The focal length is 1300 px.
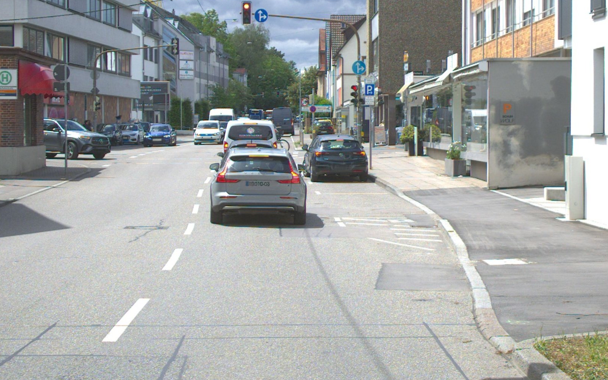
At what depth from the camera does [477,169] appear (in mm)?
39992

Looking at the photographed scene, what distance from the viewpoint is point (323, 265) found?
17.5 m

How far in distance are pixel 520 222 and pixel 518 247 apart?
5.41m

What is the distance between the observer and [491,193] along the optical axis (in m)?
33.3

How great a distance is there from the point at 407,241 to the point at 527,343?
11657 millimetres

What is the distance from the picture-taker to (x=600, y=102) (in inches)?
949

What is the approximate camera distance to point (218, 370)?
9.27 metres

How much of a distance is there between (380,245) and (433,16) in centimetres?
5230

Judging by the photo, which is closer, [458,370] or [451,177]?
[458,370]

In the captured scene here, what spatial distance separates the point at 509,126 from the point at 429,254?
1525 cm

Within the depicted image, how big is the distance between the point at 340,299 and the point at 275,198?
35.5ft

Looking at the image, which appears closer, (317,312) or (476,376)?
(476,376)

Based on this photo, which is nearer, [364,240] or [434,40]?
[364,240]

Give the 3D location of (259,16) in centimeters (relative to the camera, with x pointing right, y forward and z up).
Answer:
(-187, 5417, 719)

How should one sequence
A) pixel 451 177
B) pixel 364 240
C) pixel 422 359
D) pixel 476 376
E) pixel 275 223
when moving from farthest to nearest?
pixel 451 177 → pixel 275 223 → pixel 364 240 → pixel 422 359 → pixel 476 376

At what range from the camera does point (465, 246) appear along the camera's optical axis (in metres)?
19.7

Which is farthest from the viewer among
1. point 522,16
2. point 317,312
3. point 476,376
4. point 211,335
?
point 522,16

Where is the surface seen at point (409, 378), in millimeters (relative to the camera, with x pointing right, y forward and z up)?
(733, 9049, -1305)

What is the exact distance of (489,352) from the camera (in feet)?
32.6

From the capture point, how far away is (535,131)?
112 feet

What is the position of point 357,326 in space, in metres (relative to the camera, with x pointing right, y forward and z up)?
(0.48, 11.58, -1.21)

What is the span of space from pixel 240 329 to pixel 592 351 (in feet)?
10.5

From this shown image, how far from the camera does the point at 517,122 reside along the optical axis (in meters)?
34.0
